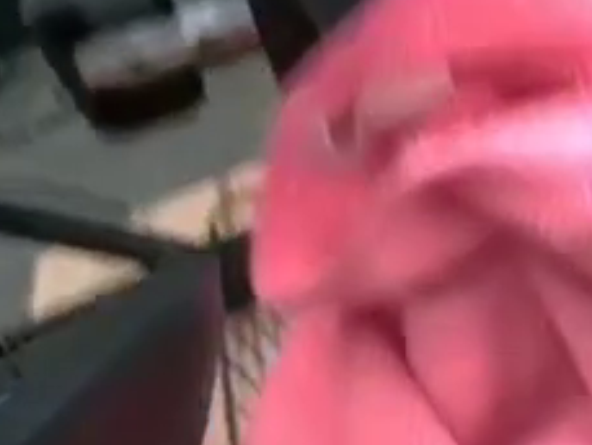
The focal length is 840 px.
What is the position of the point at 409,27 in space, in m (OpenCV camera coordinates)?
(0.021, -0.036, 0.151)

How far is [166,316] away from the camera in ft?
0.287

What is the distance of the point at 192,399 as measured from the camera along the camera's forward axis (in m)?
0.097

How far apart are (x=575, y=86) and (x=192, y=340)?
0.090 m

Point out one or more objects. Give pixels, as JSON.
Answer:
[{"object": "towel", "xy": [495, 324]}]

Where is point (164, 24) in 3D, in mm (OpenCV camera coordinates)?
(-35, -53, 224)

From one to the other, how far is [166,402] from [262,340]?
571 mm

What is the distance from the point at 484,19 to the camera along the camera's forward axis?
5.83 inches

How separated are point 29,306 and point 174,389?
0.742 m

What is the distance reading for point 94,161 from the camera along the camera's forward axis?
287.0cm

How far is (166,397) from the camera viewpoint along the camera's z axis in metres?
0.089

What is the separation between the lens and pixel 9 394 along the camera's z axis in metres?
0.071

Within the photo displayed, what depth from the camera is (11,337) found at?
0.743 metres

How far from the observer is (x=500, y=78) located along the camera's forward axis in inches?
5.92
